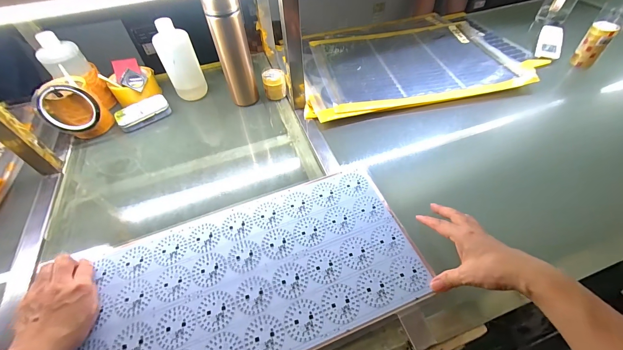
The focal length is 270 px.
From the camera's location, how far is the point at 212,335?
0.346 meters

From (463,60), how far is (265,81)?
537 mm

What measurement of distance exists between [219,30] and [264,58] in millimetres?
286

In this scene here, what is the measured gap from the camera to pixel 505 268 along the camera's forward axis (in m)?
0.306

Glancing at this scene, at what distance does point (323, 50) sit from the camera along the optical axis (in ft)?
2.611

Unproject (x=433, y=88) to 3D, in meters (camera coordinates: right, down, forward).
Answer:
(0.290, -0.207, 0.654)

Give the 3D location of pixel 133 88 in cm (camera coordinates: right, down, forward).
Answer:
(-39.9, -19.3, 61.4)

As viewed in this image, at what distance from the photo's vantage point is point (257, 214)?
0.455m

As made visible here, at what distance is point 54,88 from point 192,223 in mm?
368

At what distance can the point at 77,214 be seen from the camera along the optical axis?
49.4cm

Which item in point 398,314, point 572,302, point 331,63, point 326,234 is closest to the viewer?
point 572,302

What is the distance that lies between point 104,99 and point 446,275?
781 millimetres

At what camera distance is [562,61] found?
753 mm

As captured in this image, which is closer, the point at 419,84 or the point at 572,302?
the point at 572,302

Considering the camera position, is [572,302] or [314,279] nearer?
[572,302]

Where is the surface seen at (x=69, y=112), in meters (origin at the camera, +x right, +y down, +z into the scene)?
(-0.486, -0.126, 0.552)

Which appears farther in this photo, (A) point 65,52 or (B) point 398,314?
(A) point 65,52

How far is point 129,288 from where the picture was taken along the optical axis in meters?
0.393

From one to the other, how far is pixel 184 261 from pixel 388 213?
1.062 feet

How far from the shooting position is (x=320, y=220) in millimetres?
443

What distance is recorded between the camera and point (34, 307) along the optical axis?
32.9cm

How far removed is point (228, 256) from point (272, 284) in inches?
3.16

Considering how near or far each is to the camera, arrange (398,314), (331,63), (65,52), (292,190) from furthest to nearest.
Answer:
(331,63) → (65,52) → (292,190) → (398,314)
